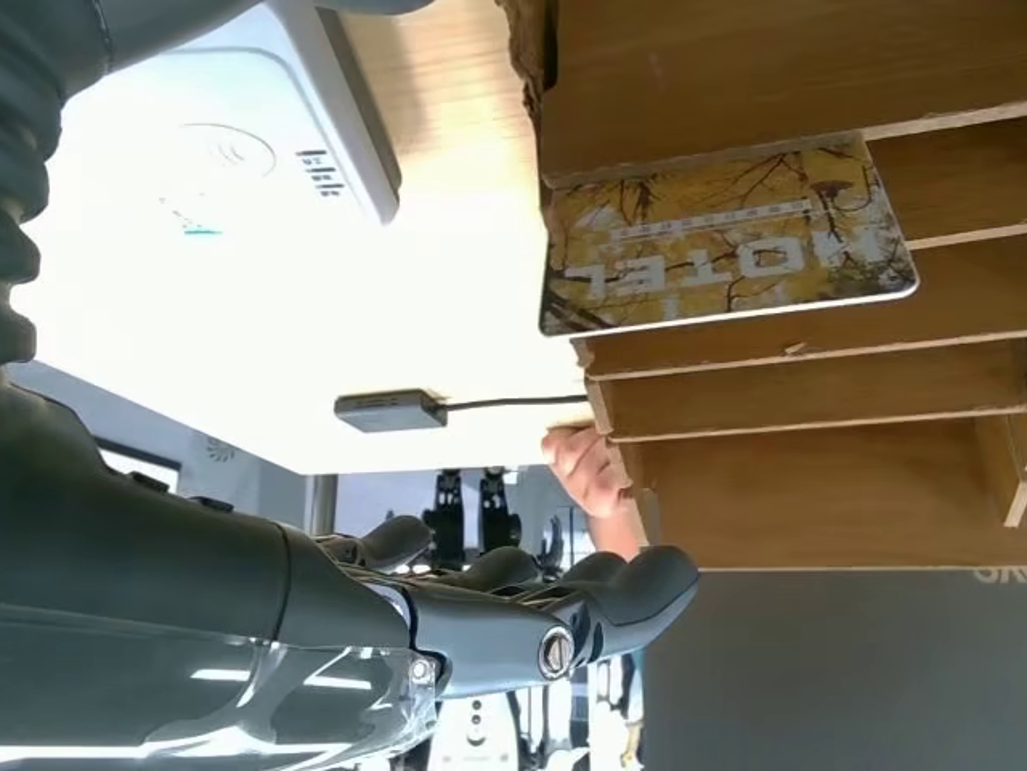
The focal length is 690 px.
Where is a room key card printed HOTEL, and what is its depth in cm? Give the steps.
Pixel: (763, 233)
Edges: (547, 260), (894, 215)
Size in pixels = sqrt((894 - 547)^2 + (260 - 215)^2) = 350 px
Physical size: about 5.7 cm
Distance from the camera = focal length * physical size / size in pixels = 690 * 5.7 / 350 = 11.2 cm
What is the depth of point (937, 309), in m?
0.15
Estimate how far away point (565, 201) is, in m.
0.14
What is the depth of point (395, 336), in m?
0.40
